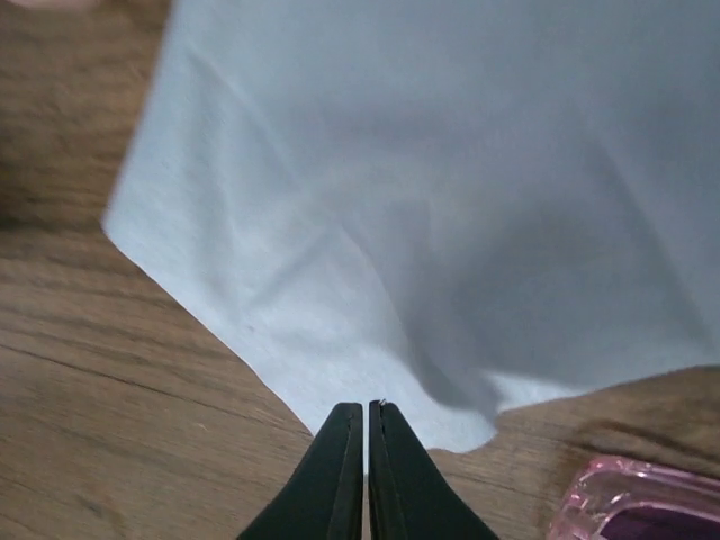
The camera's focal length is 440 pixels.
Seen from the camera, of point (200,444) and point (101,200) the further one is point (200,444).
Straight-line distance, point (200,444) to point (496,119): fifteen centimetres.
Relative to the camera, point (425,264) sits at a depth of ten centimetres.
Point (496,119) appears at a camera distance of eight centimetres.
Judging by eye, point (460,164) is nine centimetres from the camera.
